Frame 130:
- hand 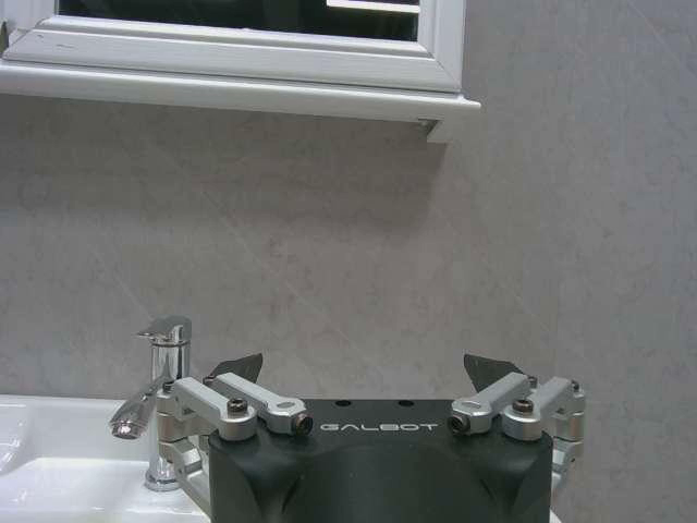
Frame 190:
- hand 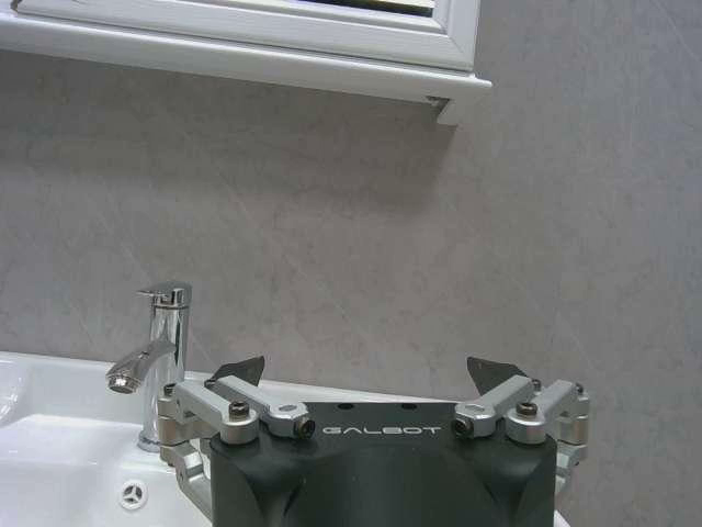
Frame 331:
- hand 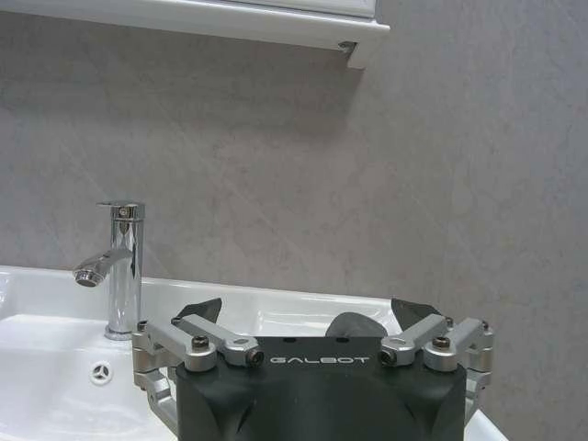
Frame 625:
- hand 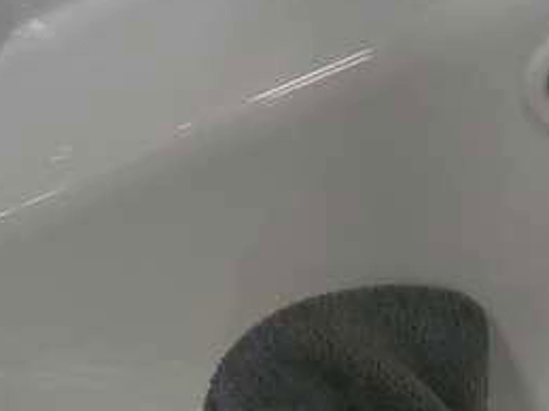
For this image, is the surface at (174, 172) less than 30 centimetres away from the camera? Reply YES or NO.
YES.
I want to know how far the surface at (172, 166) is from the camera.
Around 23.7 centimetres.
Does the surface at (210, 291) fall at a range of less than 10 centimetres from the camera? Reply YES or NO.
NO.
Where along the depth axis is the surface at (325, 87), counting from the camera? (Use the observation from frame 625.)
Around 22.2 centimetres.
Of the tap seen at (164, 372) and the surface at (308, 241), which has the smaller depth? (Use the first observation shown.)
The tap seen at (164, 372).
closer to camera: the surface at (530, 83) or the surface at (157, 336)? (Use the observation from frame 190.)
The surface at (157, 336).
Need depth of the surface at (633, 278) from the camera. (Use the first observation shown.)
Around 57.5 centimetres.
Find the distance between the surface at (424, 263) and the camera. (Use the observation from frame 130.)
Around 56.6 centimetres.
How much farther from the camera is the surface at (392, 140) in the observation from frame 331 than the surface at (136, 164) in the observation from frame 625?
33.8 centimetres.
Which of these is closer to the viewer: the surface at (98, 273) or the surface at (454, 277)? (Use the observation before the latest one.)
The surface at (98, 273).
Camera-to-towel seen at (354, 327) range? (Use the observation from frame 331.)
Around 45.6 centimetres.
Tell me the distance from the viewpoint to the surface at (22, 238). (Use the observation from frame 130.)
Around 54.9 centimetres.
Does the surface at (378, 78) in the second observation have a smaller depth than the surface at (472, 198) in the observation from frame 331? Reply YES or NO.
YES.
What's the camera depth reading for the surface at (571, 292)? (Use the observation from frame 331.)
Around 60.4 centimetres.
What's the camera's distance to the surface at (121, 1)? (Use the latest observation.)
Around 29.9 centimetres.
